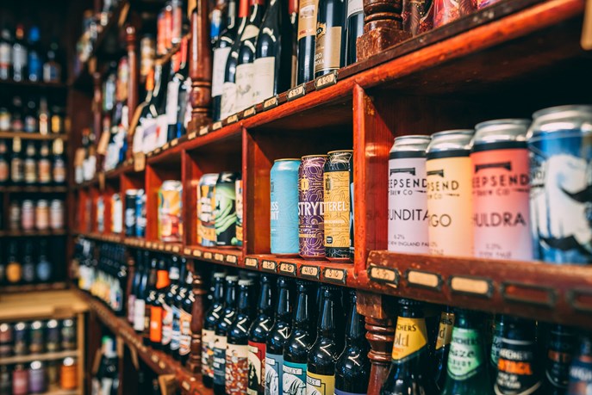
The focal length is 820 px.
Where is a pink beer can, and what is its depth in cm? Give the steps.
Position in the image: (501, 189)
Endpoints: (500, 120), (503, 258)
Size in pixels = √((503 − 500)² + (258 − 120)²) = 138 px
Physical size ≈ 15.0 cm
Distance = focal length × physical size / size in pixels = 820 × 15.0 / 138 = 89.1 cm
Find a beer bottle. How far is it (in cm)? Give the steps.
Position in the image: (211, 329)
Endpoints: (204, 385), (220, 272)
Size in pixels = √((220 − 204)² + (385 − 272)²) = 114 px
Physical size ≈ 21.4 cm
Distance = focal length × physical size / size in pixels = 820 × 21.4 / 114 = 153.9 cm
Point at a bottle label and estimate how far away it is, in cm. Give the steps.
Position in the image: (220, 360)
Endpoints: (219, 385), (220, 336)
Size in pixels = √((220 − 219)² + (385 − 336)²) = 49 px
Physical size ≈ 8.8 cm
Distance = focal length × physical size / size in pixels = 820 × 8.8 / 49 = 147.3 cm
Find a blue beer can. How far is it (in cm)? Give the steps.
Position in the image: (284, 207)
Endpoints: (283, 255), (284, 159)
Size in pixels = √((284 − 283)² + (255 − 159)²) = 96 px
Physical size ≈ 15.0 cm
Distance = focal length × physical size / size in pixels = 820 × 15.0 / 96 = 128.1 cm
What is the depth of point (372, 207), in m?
1.039
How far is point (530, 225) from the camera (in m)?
0.877
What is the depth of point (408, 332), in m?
1.019
